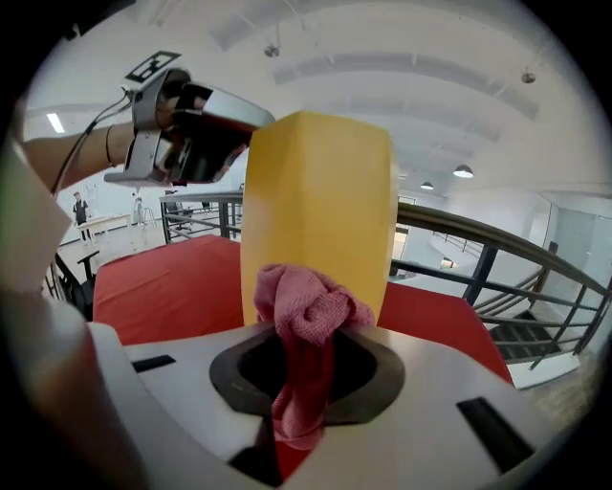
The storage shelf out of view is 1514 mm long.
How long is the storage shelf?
The storage shelf is 1514 mm long.

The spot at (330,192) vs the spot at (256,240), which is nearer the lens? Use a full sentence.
Weighing the spot at (330,192) against the spot at (256,240) for camera distance, the nearer is the spot at (330,192).

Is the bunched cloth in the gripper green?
No, the bunched cloth is pinkish red.

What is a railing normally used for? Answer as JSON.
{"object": "railing", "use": "keeping people from falling and giving them something to hold"}

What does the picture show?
A gripper holds a pinkish-red cloth in front of a tall yellow object on a red surface, in a bright white room with dark railings.

